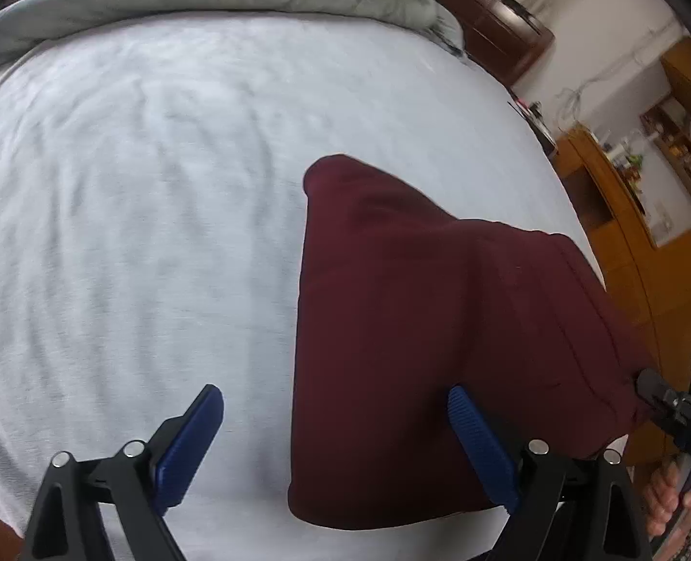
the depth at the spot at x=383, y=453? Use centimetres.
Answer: 11.0
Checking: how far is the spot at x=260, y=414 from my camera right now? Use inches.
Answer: 6.0
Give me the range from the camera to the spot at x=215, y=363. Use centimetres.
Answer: 15.4
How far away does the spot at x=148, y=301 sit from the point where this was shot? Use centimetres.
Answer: 14.8
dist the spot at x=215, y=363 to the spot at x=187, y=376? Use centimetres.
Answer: 1.8
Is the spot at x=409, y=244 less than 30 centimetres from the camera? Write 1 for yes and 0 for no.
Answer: 1
